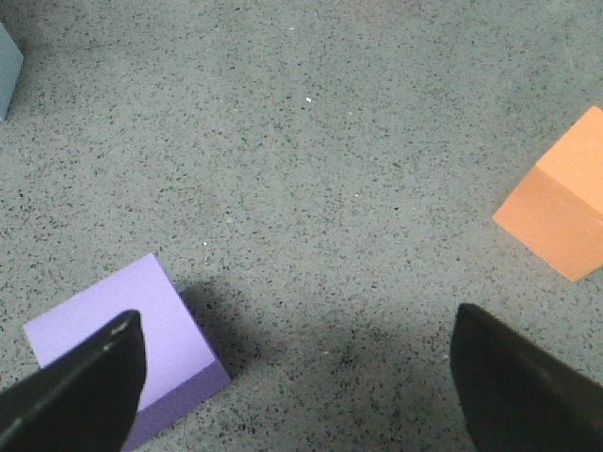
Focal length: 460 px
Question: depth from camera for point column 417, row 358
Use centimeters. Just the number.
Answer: 25.6

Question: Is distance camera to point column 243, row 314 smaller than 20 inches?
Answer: yes

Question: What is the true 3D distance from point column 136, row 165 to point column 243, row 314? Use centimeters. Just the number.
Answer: 12.5

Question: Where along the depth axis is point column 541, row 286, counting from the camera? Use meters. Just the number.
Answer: 0.276

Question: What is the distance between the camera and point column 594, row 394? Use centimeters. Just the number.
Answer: 7.6

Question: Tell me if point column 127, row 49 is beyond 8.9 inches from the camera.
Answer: yes

